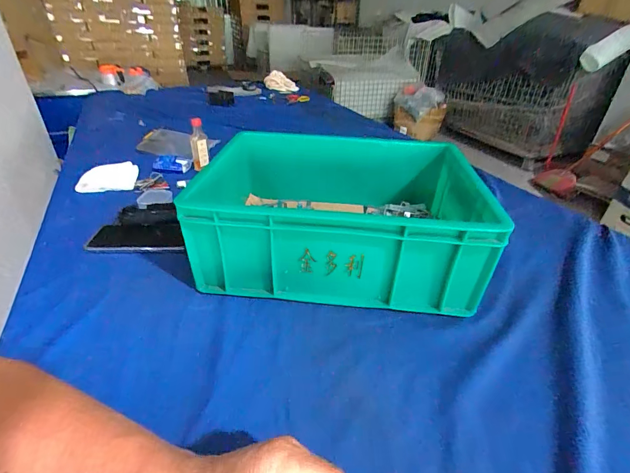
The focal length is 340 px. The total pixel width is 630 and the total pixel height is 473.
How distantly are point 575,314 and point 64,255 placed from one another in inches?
29.21

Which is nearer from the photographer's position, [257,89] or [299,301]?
[299,301]

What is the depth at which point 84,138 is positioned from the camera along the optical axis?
122.6 centimetres

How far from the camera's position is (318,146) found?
0.617 meters

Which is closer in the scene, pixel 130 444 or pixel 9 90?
pixel 130 444

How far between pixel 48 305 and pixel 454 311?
1.741 feet

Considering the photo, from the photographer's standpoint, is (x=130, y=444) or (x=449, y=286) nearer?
(x=130, y=444)

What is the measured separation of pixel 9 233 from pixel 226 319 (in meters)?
1.000

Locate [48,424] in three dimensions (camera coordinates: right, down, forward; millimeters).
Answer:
(-210, 149, 268)

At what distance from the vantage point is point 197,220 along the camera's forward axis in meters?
0.408

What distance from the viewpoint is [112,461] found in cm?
25.0

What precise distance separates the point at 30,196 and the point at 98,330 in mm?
946

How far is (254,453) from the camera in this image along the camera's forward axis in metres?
0.235

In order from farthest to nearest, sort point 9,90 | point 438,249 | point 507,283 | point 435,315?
point 9,90, point 507,283, point 435,315, point 438,249

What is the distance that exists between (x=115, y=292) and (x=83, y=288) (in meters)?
0.042

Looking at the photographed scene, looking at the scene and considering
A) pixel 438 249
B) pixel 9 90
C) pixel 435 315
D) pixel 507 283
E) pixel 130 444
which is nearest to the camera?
pixel 130 444

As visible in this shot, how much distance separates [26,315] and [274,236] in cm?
31.8

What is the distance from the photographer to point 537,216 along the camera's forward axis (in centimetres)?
68.7

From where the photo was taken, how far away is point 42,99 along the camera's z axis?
1.345 m

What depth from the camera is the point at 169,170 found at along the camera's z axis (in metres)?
0.792

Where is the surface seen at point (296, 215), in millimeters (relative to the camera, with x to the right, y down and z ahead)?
(-21, -24, 392)

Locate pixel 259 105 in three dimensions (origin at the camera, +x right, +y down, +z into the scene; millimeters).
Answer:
(-238, -564, 1458)

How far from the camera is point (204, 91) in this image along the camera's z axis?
1351 millimetres
